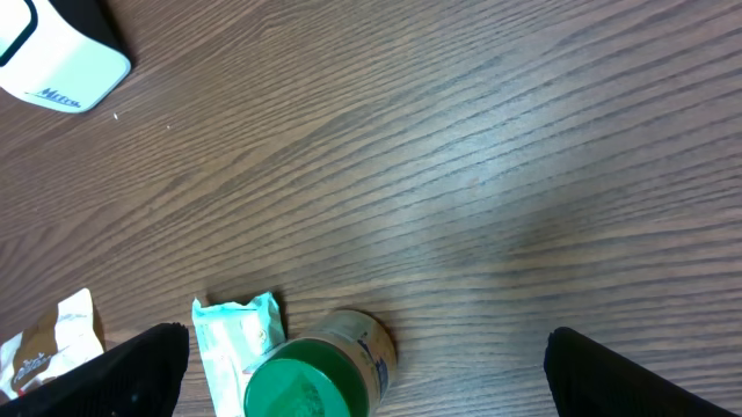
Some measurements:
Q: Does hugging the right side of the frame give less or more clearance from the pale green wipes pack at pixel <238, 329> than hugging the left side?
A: More.
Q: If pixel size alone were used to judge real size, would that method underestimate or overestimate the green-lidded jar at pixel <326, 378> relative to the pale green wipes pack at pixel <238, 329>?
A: Overestimate.
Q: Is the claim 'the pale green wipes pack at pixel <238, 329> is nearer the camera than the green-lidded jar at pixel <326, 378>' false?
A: Yes.
